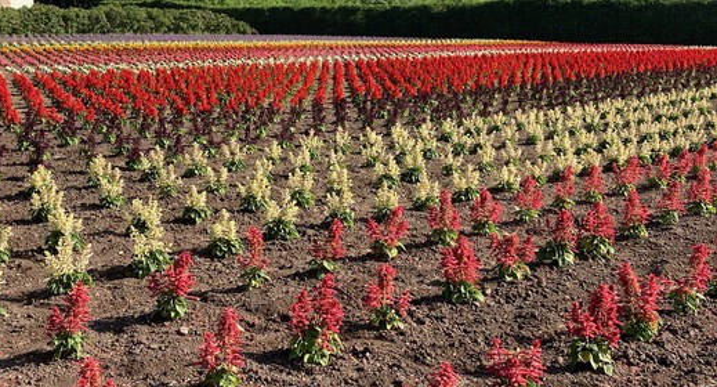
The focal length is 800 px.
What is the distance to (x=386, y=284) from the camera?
6.90 m

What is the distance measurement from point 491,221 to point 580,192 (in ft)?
9.08

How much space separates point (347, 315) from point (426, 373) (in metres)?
1.17

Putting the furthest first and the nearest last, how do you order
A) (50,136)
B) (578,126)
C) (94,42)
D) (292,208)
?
(94,42) → (578,126) → (50,136) → (292,208)

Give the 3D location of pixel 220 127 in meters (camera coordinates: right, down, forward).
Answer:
(-2.76, -1.31, 15.69)

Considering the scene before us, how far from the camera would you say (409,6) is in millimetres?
56556

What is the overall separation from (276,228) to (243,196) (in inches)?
56.3

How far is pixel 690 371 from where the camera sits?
21.4 feet

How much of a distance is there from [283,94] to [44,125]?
24.0 ft

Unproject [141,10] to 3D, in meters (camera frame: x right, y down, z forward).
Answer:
(-14.54, -12.28, 52.07)

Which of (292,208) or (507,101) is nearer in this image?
(292,208)

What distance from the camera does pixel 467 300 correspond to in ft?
25.1

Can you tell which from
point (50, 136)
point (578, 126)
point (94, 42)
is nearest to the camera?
point (50, 136)

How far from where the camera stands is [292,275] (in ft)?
26.8

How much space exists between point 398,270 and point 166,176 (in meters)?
4.42

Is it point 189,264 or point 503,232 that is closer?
point 189,264

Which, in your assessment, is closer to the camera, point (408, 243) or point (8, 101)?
point (408, 243)

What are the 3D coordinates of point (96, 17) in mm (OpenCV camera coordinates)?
(-16829, -11301, 49567)

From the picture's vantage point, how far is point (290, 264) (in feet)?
27.9

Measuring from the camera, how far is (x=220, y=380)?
564 cm

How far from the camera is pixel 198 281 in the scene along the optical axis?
7838mm

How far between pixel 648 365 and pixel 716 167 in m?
8.38

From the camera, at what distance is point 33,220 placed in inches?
374
